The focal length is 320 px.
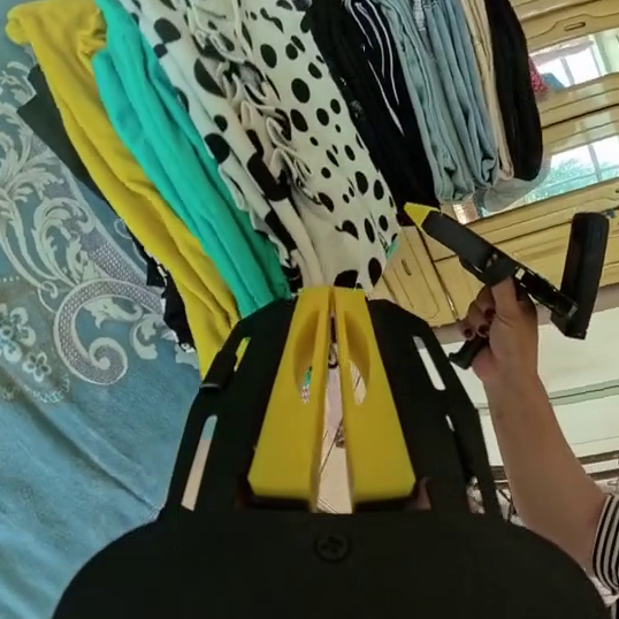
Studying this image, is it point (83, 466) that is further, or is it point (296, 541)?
point (83, 466)

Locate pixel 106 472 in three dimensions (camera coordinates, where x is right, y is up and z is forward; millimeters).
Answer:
(-205, -162, 263)

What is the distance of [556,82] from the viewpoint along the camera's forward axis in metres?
0.817

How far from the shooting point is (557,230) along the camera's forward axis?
3.888 ft

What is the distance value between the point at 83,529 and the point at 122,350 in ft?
0.632

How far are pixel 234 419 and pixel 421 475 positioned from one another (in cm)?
4.6

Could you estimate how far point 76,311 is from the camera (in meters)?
0.279

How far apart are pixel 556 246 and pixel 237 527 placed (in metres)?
1.708

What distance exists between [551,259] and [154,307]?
5.464ft

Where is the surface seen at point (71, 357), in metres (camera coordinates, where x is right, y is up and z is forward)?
(-0.235, -0.047, 0.268)

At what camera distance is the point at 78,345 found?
0.275 metres

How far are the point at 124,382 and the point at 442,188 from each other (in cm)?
51.7

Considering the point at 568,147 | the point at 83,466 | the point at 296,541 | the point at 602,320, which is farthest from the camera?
the point at 602,320

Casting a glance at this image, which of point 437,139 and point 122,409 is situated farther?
point 437,139

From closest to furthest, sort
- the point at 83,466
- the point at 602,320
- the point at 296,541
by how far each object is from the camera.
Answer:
the point at 296,541, the point at 83,466, the point at 602,320

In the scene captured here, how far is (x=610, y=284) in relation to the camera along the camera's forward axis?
1.224 metres

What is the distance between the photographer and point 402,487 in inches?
2.40

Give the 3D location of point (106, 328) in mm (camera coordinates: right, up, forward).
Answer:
(-211, -20, 298)

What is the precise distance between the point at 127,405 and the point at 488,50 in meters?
0.694

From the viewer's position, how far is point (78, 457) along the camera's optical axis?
249mm

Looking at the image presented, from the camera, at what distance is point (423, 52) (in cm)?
36.0

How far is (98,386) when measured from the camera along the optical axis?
11.03 inches
